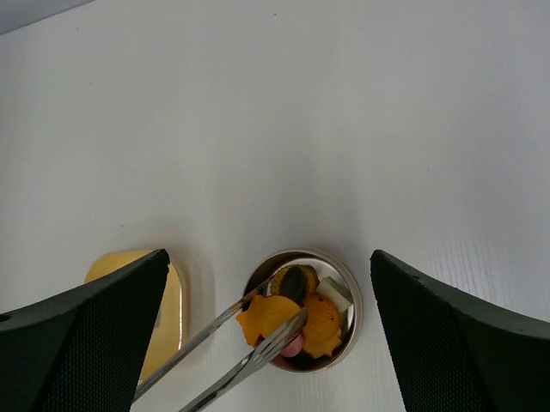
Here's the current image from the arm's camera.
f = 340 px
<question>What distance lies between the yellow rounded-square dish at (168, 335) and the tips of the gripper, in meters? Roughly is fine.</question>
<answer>0.31</answer>
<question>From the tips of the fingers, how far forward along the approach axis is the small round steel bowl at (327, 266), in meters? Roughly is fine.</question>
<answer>0.09</answer>
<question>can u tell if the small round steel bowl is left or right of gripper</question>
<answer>right</answer>
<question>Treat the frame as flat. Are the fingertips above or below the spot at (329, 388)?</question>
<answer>above</answer>
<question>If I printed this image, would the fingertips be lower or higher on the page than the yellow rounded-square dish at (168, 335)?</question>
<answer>higher</answer>
